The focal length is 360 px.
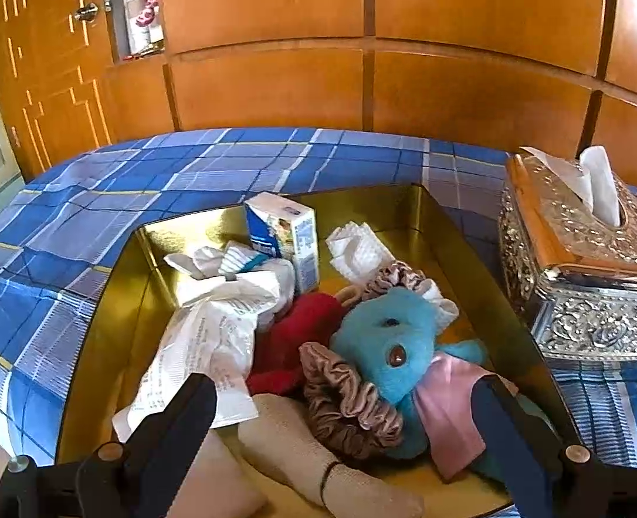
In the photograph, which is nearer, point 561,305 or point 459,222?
point 561,305

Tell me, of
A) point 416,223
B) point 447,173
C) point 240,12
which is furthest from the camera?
point 240,12

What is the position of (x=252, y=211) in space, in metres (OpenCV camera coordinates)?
(-0.050, -0.036, 0.271)

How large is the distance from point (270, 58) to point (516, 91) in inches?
15.95

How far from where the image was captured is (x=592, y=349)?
0.185 m

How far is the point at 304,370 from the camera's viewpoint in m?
0.202

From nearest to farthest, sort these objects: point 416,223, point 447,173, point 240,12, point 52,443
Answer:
point 52,443 < point 416,223 < point 447,173 < point 240,12

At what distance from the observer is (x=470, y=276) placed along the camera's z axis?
0.249 meters

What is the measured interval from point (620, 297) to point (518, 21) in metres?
0.461

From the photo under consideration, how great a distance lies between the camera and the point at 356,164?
47.0 cm

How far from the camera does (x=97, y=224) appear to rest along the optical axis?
1.386ft

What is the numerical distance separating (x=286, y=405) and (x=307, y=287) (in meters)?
0.117

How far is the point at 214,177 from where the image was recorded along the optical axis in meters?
0.477

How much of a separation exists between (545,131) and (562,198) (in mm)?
384

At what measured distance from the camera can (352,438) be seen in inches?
6.66

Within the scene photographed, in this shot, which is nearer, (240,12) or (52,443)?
(52,443)

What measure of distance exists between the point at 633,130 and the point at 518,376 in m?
0.557

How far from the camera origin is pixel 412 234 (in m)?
0.345

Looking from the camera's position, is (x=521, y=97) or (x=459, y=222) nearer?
(x=459, y=222)

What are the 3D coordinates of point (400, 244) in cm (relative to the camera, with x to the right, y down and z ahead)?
(7.9, -1.4, 34.1)

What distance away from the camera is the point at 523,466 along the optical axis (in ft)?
0.211

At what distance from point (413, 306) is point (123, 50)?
136.7cm

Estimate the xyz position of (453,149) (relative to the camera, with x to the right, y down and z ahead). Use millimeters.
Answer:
(203, -169, 504)
